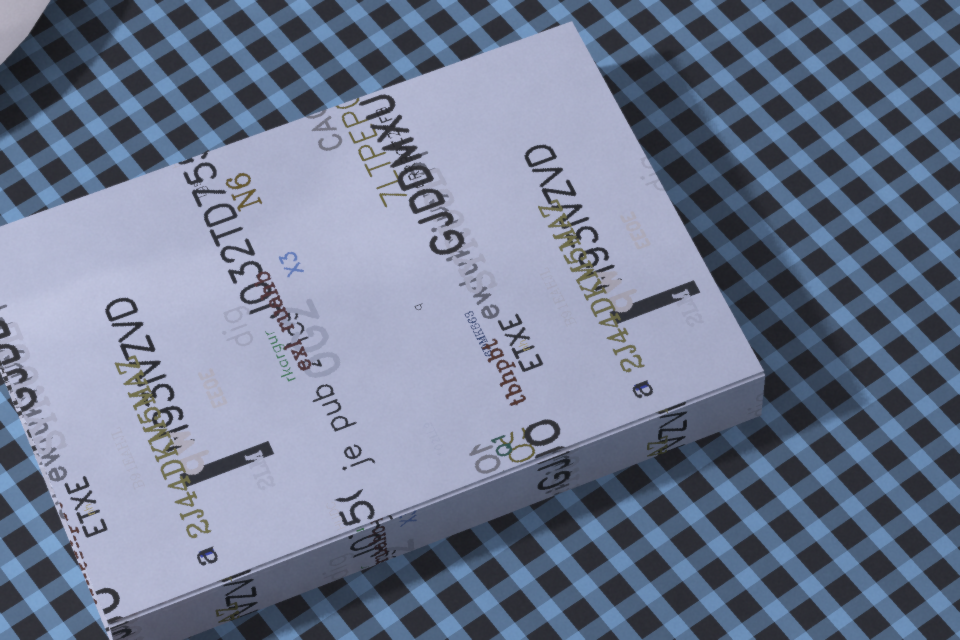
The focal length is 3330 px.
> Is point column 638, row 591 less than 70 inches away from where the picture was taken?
Yes
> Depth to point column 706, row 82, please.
38.8 inches
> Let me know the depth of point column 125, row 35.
39.4 inches
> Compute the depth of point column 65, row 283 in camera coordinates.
36.5 inches
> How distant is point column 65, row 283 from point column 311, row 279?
2.7 inches
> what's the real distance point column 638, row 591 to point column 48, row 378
6.8 inches
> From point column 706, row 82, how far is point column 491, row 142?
3.0 inches
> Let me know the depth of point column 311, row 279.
36.5 inches
